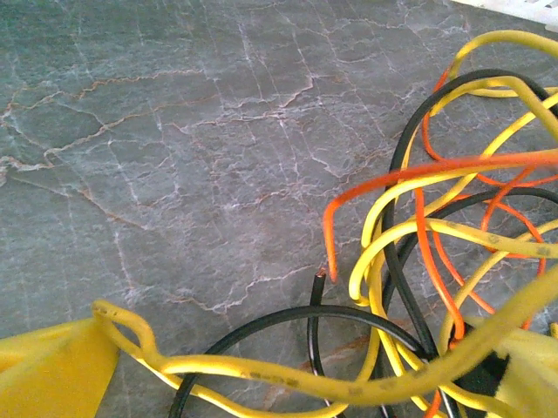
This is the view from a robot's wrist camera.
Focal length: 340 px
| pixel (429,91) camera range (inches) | 5.7 |
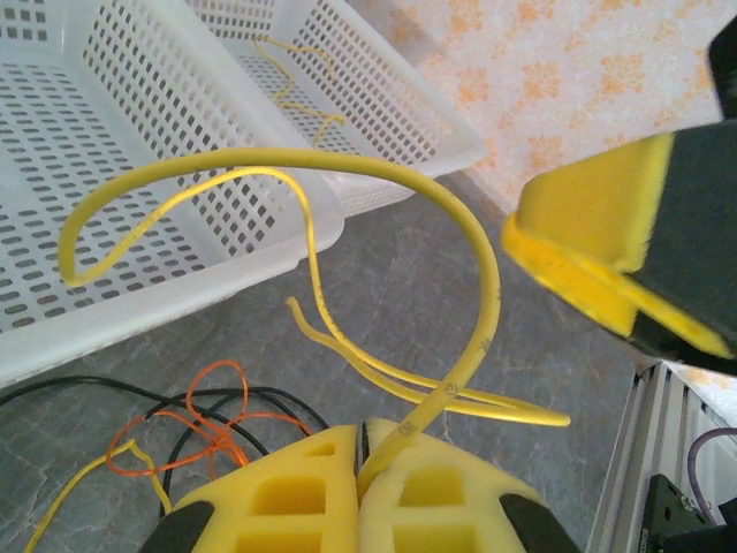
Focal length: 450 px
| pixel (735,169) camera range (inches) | 3.9 |
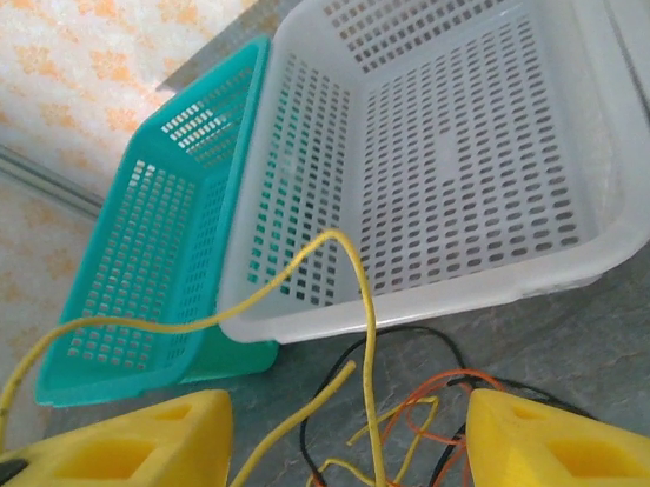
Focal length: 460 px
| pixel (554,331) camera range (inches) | 10.7 |
